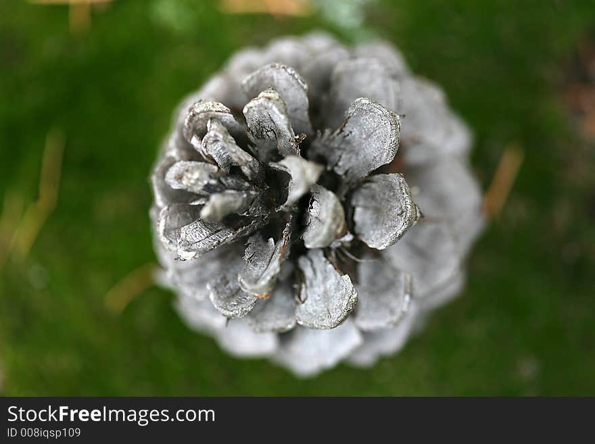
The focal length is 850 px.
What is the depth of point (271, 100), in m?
0.116
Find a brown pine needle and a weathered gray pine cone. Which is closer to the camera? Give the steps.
Brown pine needle: at (44, 198), depth: about 18.1 cm
Weathered gray pine cone: at (314, 203), depth: about 11.9 cm
Comparison: 11.9 < 18.1
Closer: weathered gray pine cone
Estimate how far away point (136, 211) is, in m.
0.179
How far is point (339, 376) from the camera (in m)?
0.177
